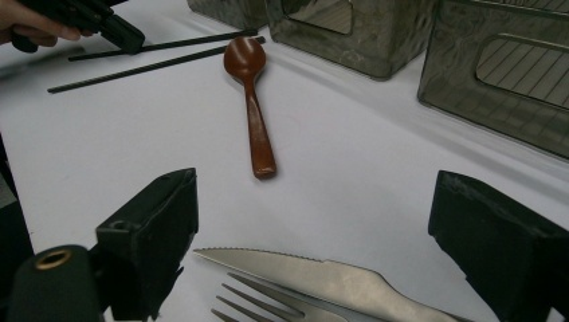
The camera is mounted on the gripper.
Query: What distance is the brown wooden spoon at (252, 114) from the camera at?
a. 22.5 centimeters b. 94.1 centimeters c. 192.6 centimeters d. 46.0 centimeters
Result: a. 22.5 centimeters
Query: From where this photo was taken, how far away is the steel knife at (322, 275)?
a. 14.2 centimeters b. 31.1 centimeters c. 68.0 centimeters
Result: a. 14.2 centimeters
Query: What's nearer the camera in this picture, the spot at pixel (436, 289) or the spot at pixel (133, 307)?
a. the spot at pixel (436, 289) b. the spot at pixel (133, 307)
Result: b. the spot at pixel (133, 307)
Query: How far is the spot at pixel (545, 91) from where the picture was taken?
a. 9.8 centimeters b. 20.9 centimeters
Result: b. 20.9 centimeters
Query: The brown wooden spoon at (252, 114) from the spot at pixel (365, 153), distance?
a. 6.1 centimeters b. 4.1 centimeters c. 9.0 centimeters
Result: c. 9.0 centimeters
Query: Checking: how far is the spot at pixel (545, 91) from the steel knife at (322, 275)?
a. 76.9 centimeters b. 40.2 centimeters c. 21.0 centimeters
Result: c. 21.0 centimeters
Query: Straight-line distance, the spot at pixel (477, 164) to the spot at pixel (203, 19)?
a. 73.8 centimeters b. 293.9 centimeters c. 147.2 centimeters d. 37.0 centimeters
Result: d. 37.0 centimeters
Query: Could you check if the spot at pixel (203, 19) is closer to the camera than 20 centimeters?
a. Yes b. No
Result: b. No
